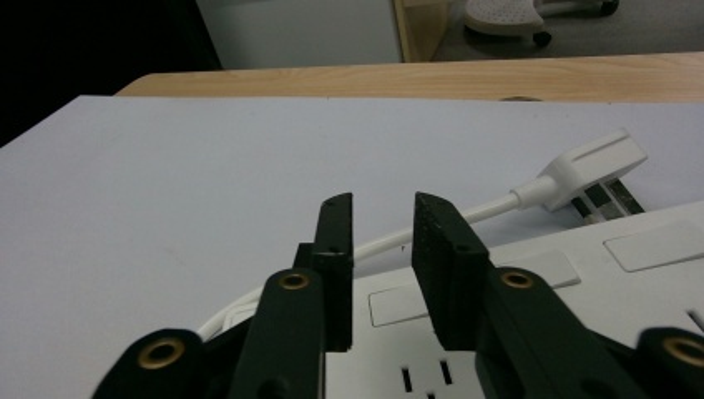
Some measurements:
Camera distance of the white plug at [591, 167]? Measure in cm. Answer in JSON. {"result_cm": 14.6}
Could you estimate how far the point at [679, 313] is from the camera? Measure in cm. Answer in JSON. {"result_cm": 10.8}
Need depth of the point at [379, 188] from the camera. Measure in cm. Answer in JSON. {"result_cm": 21.7}
